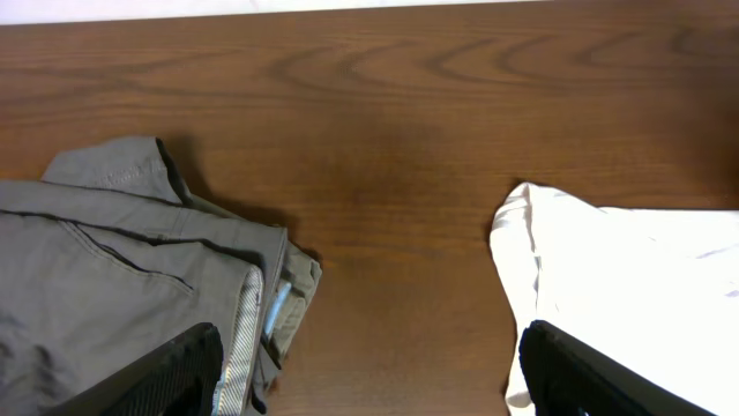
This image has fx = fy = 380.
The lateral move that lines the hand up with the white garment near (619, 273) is 25 centimetres right.
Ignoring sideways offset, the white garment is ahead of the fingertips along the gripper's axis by 24 centimetres.
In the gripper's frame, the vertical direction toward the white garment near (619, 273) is down.
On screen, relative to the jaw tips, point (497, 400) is lower.
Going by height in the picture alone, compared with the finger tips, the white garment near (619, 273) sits higher.
